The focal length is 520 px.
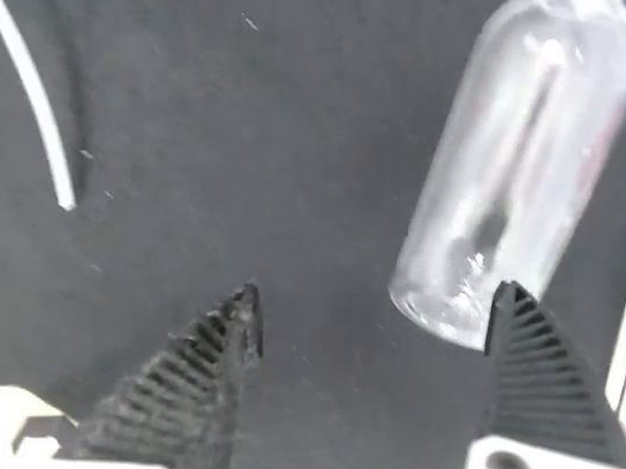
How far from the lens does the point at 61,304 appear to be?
0.559 feet

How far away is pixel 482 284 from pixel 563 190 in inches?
1.39

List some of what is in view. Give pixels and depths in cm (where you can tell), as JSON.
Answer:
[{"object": "long dip tube", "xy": [28, 85], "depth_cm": 14.0}, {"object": "clear capless bottle", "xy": [522, 178]}]

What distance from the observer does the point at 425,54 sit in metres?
0.152

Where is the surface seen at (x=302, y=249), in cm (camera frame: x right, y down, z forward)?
(-0.3, 0.5, 17.1)

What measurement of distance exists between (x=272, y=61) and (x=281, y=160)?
2.9 centimetres

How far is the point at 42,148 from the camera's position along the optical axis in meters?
0.151

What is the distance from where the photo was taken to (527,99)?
0.140 metres

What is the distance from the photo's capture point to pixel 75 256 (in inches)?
6.48

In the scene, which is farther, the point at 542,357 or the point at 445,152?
the point at 445,152

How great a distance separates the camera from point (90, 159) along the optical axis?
15.4 cm

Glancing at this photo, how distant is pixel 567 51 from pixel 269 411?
0.150 m

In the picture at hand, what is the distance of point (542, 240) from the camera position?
0.154 metres

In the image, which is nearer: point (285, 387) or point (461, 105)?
point (461, 105)

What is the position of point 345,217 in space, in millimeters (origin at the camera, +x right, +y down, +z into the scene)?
(10, -6, 168)

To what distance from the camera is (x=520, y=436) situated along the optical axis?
0.083 metres

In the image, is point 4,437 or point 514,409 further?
point 4,437

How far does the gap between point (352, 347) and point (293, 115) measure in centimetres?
8.4
